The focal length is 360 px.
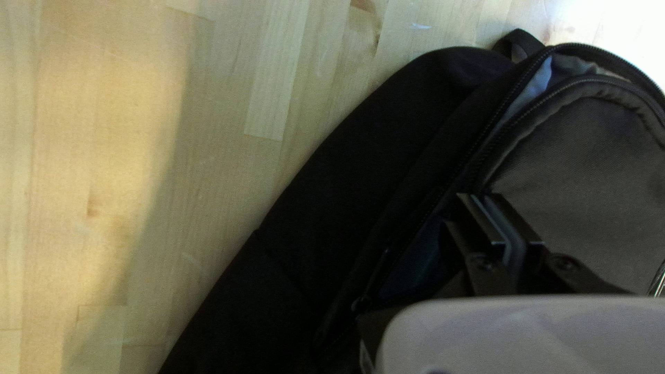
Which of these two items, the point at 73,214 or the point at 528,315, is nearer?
the point at 528,315

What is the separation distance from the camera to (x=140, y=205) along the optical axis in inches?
9.05

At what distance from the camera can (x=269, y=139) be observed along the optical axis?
0.825 ft

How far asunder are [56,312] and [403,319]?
245 mm

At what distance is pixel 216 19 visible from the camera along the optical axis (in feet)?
0.716

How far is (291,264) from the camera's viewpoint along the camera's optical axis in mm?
254

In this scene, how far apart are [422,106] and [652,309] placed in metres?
0.203

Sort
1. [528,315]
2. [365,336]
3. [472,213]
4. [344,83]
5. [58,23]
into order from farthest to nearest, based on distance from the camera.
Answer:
[344,83] → [58,23] → [472,213] → [365,336] → [528,315]

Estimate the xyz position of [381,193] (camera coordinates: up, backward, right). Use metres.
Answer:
(0.000, -0.253, 0.035)

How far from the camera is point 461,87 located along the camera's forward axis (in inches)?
10.25

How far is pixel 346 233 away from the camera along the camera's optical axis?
253 millimetres

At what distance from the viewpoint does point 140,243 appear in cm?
23.6

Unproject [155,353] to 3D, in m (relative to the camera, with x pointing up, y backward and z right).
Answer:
(-0.115, -0.262, -0.126)

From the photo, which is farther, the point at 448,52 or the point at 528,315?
the point at 448,52

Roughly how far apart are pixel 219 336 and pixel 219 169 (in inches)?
4.49

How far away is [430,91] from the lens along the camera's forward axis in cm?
26.4

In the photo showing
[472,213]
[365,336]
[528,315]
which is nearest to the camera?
[528,315]

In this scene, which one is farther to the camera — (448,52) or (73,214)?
(448,52)

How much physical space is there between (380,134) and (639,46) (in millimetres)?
331

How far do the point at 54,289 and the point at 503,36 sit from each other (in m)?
0.378

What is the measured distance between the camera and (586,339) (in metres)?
0.071

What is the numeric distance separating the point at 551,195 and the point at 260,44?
19.6 cm

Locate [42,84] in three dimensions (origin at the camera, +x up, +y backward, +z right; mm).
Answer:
(59, -194, -154)
